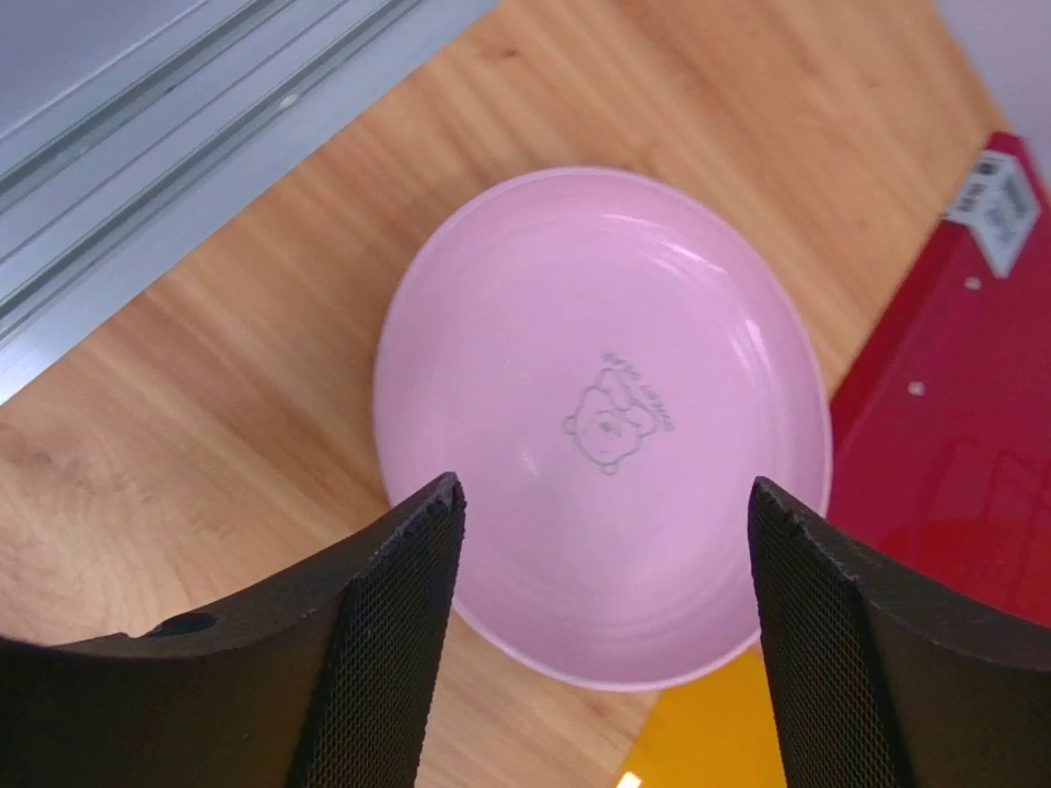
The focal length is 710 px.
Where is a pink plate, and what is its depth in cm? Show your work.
Position in the image: (600, 379)
Edge pixels: (471, 200), (739, 652)
Size in pixels = √((739 - 471)² + (652 - 200)²) = 525 px
Real size ≈ 20.8 cm
Distance = focal length · real size / size in pixels = 710 · 20.8 / 525 = 28.1 cm
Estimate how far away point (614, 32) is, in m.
0.323
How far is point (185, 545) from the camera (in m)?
0.224
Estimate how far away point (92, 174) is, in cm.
24.1
